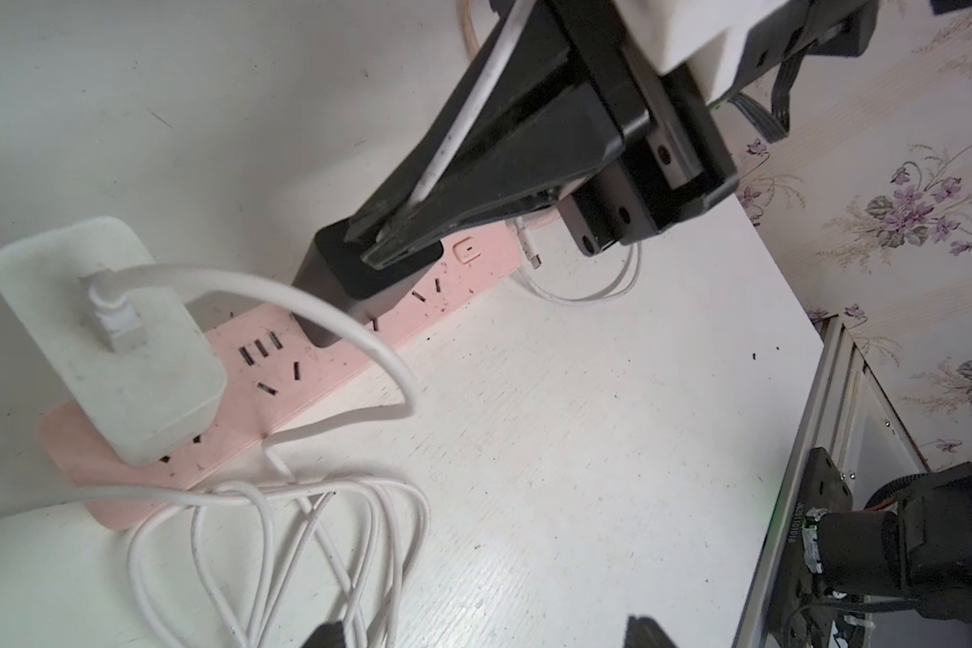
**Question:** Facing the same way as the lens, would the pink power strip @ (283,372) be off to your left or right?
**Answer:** Left.

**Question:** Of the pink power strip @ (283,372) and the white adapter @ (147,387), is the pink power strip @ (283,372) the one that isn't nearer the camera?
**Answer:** Yes.

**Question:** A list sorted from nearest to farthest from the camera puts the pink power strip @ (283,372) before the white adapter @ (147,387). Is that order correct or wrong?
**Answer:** Wrong.

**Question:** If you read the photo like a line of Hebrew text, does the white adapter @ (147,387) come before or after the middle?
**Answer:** After.

